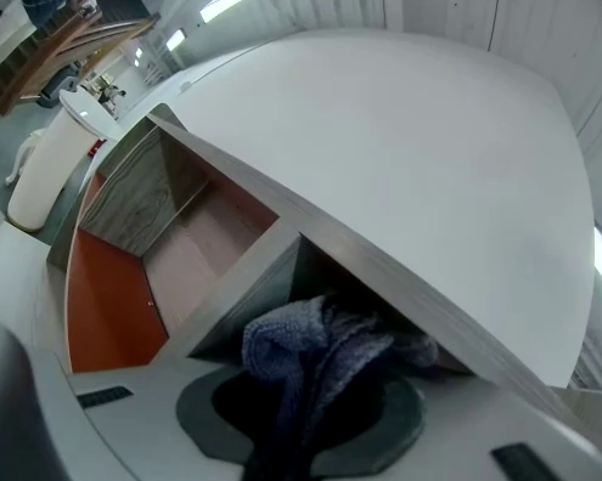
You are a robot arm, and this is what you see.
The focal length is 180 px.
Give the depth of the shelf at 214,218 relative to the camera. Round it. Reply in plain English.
Looking through the camera, the shelf at 214,218 is about 28 centimetres away.
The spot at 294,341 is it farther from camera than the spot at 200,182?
No
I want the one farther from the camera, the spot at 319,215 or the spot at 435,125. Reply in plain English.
Of the spot at 319,215 and the spot at 435,125, the one farther from the camera is the spot at 435,125.
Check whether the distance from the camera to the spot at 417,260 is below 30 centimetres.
Yes
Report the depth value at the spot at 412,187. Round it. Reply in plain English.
In this image, the depth of the spot at 412,187 is roughly 21 centimetres.
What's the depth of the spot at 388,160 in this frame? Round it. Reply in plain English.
In this image, the depth of the spot at 388,160 is roughly 24 centimetres.
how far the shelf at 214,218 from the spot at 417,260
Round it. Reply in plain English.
The distance from the shelf at 214,218 to the spot at 417,260 is 29 centimetres.
